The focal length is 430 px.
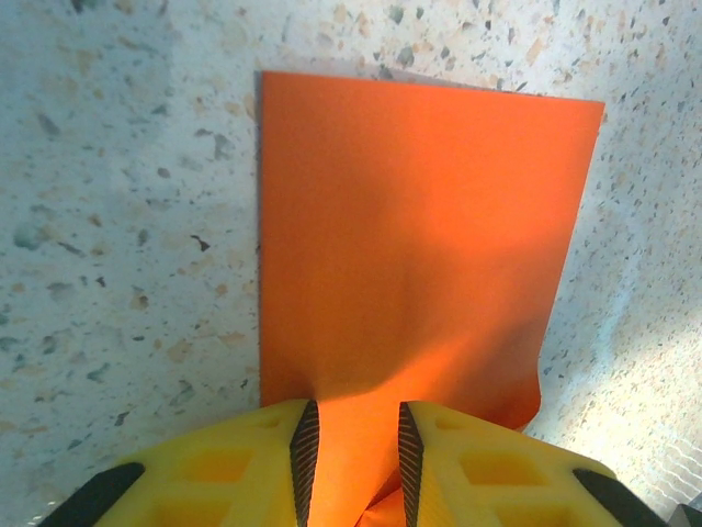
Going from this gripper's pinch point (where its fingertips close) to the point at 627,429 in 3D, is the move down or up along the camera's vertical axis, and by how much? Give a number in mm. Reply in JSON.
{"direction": "down", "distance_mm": 54}

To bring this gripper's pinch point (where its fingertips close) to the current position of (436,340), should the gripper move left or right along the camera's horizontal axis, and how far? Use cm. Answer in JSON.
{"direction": "right", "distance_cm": 2.0}

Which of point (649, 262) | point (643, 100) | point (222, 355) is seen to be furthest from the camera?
point (649, 262)

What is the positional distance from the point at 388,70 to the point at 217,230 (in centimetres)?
4.0

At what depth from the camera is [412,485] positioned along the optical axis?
7.5cm

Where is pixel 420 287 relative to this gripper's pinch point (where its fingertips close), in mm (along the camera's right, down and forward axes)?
(14, -29, 4)

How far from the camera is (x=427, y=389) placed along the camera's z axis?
11.3 cm

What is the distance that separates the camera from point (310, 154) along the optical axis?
0.234 feet

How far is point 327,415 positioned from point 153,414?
0.038 m

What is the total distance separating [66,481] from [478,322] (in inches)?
3.72

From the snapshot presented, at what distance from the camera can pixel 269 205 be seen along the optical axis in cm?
7.1

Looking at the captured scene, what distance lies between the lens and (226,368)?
7.8cm

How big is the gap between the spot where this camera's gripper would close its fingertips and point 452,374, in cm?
3.6

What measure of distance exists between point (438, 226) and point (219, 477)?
64mm

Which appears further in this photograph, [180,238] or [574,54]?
[574,54]

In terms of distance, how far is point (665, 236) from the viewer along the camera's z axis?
0.162m

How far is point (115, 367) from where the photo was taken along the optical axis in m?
0.067

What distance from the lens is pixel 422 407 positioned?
0.083 metres

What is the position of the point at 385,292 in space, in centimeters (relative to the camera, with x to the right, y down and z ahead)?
(0.7, 0.6, 9.2)

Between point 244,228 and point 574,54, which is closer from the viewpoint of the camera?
point 244,228

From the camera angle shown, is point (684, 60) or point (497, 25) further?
point (684, 60)

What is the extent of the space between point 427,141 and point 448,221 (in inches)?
0.76

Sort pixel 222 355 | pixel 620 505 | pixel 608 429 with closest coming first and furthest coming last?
pixel 620 505 → pixel 222 355 → pixel 608 429

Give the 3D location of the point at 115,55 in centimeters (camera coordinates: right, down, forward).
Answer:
(-3.0, -2.6, 5.3)

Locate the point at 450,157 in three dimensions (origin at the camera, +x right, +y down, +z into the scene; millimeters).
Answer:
(20, -22, 88)

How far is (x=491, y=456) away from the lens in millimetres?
70

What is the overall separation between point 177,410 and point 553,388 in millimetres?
134
